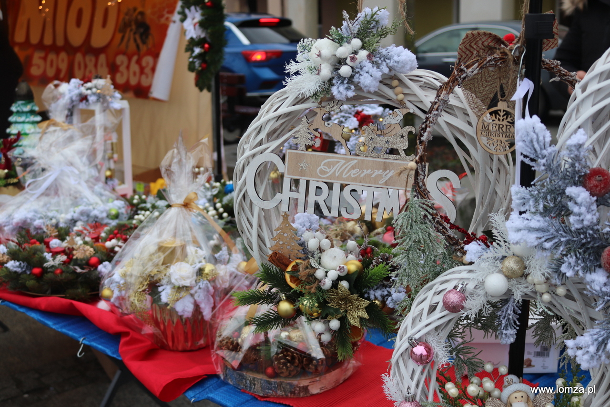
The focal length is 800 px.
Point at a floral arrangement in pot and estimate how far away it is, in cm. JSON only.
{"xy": [302, 316], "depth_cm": 120.6}
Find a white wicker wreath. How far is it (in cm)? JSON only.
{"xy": [416, 99], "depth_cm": 113.0}
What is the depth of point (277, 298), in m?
1.191
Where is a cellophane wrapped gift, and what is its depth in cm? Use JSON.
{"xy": [174, 264], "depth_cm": 136.2}
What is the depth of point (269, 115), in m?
1.175
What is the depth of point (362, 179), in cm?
117.0
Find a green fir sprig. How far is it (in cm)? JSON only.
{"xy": [418, 249], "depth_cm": 99.5}
